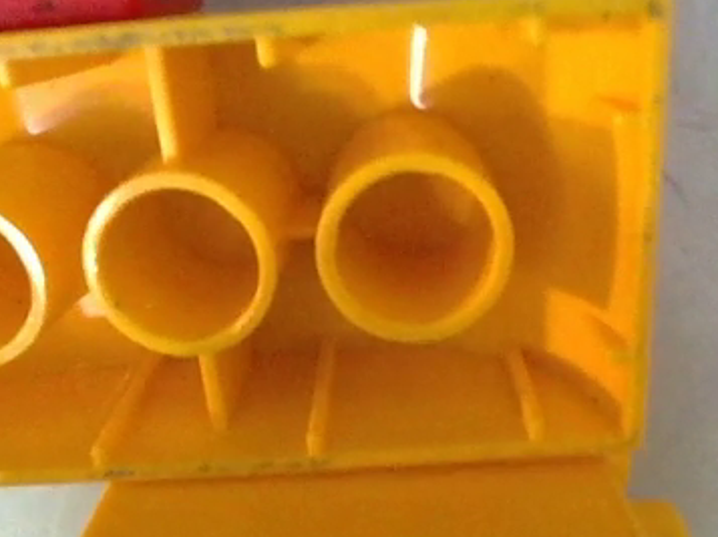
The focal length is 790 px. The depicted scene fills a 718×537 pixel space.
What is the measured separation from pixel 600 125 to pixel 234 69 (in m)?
0.031

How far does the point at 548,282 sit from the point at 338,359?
0.021m

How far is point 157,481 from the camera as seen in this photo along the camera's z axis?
0.062 metres

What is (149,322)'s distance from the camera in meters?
0.061

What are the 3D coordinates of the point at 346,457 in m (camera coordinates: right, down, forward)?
(-0.001, 0.015, 0.060)

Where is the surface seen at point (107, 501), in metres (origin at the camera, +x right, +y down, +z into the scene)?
(-0.020, 0.018, 0.061)

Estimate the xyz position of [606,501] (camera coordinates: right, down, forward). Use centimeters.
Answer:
(1.8, 1.7, 5.7)

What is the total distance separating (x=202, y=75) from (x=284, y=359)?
2.7 cm

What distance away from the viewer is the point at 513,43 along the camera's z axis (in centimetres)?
6.7

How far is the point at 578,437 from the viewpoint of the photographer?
60 millimetres

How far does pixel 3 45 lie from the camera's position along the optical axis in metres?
0.053

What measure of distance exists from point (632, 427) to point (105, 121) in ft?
0.169

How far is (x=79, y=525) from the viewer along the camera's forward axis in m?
0.088

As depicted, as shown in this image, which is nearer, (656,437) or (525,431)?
(525,431)

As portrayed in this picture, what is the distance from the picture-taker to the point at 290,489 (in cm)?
6.1

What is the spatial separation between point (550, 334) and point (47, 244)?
4.4cm

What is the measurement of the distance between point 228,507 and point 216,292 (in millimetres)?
18

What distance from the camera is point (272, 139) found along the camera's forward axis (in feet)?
0.235

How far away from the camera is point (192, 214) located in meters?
0.072
